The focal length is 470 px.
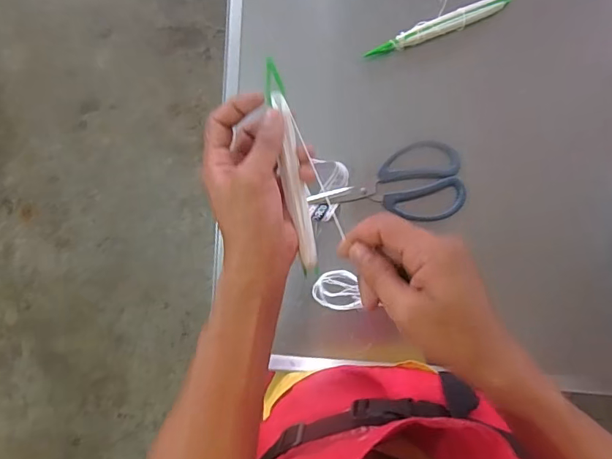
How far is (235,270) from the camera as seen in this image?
34.6cm

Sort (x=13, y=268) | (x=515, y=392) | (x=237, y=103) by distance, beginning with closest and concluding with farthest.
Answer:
(x=515, y=392) → (x=237, y=103) → (x=13, y=268)

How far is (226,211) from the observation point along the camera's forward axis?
1.142ft

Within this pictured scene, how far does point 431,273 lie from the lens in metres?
0.31

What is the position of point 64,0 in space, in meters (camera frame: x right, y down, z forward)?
(-0.764, -0.726, 1.480)

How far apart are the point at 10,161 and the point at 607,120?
1.53 meters

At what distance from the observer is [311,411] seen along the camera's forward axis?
0.48 metres

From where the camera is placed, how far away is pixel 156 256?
1528mm

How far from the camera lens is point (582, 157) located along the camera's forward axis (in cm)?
62.2

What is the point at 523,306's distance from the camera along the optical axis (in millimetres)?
720

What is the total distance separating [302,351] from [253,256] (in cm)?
59.3

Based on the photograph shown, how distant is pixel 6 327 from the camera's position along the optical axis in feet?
4.61

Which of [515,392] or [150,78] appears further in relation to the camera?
[150,78]

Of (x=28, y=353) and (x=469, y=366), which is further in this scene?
(x=28, y=353)

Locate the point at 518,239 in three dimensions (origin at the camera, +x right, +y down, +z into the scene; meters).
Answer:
(0.325, 0.015, 0.715)

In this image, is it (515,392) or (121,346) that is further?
(121,346)

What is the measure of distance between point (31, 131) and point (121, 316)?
0.63 m

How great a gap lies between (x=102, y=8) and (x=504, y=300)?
1.46 metres

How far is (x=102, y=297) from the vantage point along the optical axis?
54.49 inches

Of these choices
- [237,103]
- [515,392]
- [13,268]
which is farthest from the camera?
[13,268]

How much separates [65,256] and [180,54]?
0.72 meters

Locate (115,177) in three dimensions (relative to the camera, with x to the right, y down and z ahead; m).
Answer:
(-0.604, -0.166, 1.485)

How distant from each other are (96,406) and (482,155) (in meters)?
1.30
